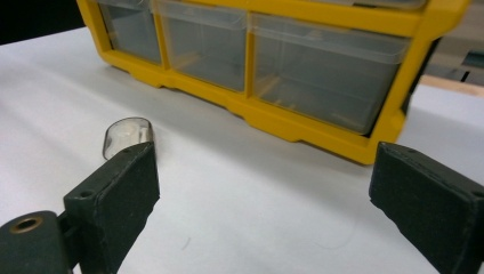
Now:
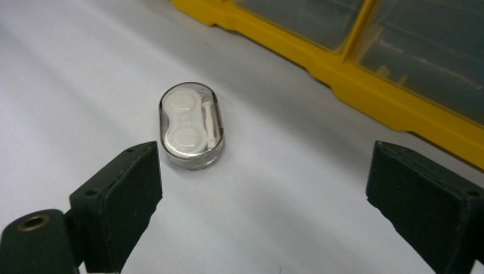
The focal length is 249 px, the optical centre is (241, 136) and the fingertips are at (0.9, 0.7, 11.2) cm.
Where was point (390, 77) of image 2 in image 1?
[283, 104]
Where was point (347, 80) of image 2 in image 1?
[252, 109]
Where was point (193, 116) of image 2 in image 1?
[132, 138]
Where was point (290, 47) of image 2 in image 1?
[212, 93]
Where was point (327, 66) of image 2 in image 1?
[237, 102]
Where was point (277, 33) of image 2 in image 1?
[203, 85]
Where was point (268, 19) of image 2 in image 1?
[197, 77]
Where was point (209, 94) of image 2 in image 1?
[146, 123]
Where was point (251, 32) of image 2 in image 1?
[186, 87]
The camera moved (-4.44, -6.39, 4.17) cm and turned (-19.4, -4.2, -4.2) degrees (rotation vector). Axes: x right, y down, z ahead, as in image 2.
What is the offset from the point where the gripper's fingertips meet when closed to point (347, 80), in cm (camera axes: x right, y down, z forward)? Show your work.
In image 1: (252, 109)
Lens distortion: small
Corrected for the turn = (252, 109) rotated by (19.4, 4.2, 4.2) degrees = (278, 18)
Shift in x = 278 - 347 = -69 px
Pixels from centre = 278 - 241 = 37 px
Depth = (focal length × move right - pixels from centre × move ahead) / shift = (249 × (-4.44) - 37 × 4.17) / (-69) = (-1105.56 - 154.29) / (-69) = -1259.85 / (-69) = 18.3 cm
Right of the camera = (x - centre x) × depth / focal length = (347 - 241) × 18.3 / 249 = 7.8 cm
Down from the camera = (y - centre y) × depth / focal length = (80 - 136) × 18.3 / 249 = -4.1 cm
From the fingertips = (right, down, depth) - fingertips = (7.8, -4.1, 18.3) - (0.9, 0.7, 11.2) = (6.9, -4.8, 7.1) cm
Between the fingers? no
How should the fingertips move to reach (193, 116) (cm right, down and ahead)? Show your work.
In image 1: (132, 138)
Lens distortion: small
Corrected for the turn = (132, 138) rotated by (19.4, 4.2, 4.2) degrees = (151, 44)
Shift in y = 44 - 116 = -72 px
Pixels from centre = 44 - 136 = -92 px
Depth = (focal length × move down - pixels from centre × move ahead) / shift = (249 × (-6.39) - (-92) × 4.17) / (-72) = (-1591.11 - (-383.64)) / (-72) = -1207.47 / (-72) = 16.8 cm
Right of the camera = (x - centre x) × depth / focal length = (193 - 241) × 16.8 / 249 = -3.2 cm
Down from the camera = (y - centre y) × depth / focal length = (116 - 136) × 16.8 / 249 = -1.3 cm
From the fingertips = (right, down, depth) - fingertips = (-3.2, -1.3, 16.8) - (0.9, 0.7, 11.2) = (-4.1, -2.0, 5.6) cm
Between the fingers? no
